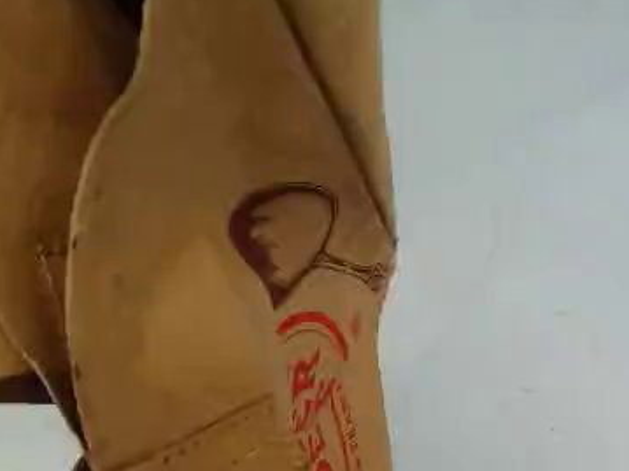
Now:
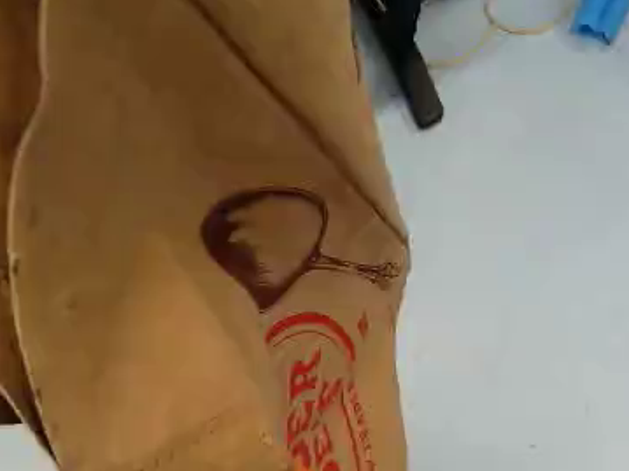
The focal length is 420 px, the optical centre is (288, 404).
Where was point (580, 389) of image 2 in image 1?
[590, 310]
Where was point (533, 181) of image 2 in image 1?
[539, 9]
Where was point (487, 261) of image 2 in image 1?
[477, 130]
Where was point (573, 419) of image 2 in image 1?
[580, 349]
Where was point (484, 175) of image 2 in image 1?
out of view
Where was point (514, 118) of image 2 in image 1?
out of view
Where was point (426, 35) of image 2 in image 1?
out of view
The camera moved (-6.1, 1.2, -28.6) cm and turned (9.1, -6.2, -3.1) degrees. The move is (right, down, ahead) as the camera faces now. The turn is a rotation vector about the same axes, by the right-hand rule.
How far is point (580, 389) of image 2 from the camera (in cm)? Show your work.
In image 1: (590, 310)
Lens distortion: small
Corrected for the turn = (590, 310) rotated by (-9.1, 6.2, 3.1) degrees = (661, 392)
Disparity in x = 661 − 580 = 81 px
Pixels from centre = 661 − 288 = 373 px
Depth = (focal length × move right − pixels from centre × move ahead) / disparity = (420 × (-6.1) − 373 × (-28.6)) / 81 = (-2562 − (-10667.8)) / 81 = 8105.8 / 81 = 100.1 cm
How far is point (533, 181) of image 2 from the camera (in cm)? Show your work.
In image 1: (539, 9)
Lens distortion: too large to triangulate
Estimated depth ≈ 104.1 cm
